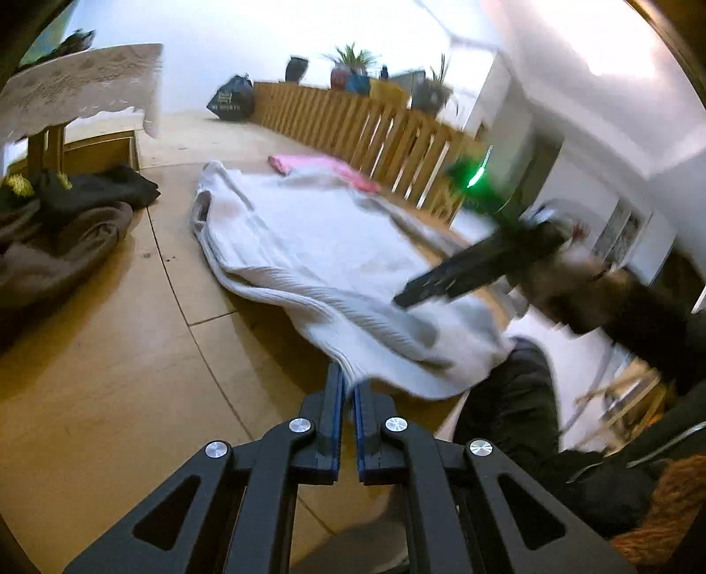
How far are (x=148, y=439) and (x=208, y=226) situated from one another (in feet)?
0.819

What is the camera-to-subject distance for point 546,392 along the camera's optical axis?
10.88 inches

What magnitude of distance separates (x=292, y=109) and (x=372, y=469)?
1404 mm

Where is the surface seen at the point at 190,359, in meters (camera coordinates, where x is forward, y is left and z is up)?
(0.194, 0.132, -0.051)

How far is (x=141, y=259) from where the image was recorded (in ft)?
0.838

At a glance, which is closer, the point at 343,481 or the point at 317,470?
the point at 317,470

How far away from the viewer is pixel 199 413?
16.5 centimetres

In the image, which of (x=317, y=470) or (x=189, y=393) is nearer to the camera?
(x=317, y=470)

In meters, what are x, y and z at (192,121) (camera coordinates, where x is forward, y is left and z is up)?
(0.941, 0.754, 0.837)

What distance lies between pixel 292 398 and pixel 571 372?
1730 mm

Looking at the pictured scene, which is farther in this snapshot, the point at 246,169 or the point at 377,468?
the point at 246,169

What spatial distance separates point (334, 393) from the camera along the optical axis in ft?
0.333

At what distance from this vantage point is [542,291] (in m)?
0.184

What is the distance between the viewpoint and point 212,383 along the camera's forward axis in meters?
0.186

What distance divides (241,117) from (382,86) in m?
0.781

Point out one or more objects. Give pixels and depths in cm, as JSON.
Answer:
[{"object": "slatted wooden rail", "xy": [375, 124], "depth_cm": 80.1}]

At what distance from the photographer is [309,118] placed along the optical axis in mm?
1007

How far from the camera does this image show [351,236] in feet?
1.343
